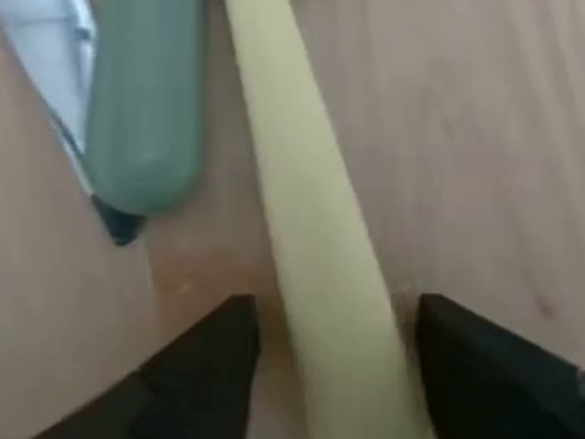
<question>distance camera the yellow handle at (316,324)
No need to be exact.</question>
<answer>about 80 millimetres</answer>
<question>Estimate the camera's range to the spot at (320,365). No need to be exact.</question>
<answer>about 80 millimetres</answer>
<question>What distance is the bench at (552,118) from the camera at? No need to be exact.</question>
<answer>about 87 millimetres</answer>
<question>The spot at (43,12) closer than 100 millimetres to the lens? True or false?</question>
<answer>true</answer>
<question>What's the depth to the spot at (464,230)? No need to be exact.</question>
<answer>about 86 millimetres</answer>
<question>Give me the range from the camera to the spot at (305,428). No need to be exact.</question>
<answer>about 85 millimetres</answer>
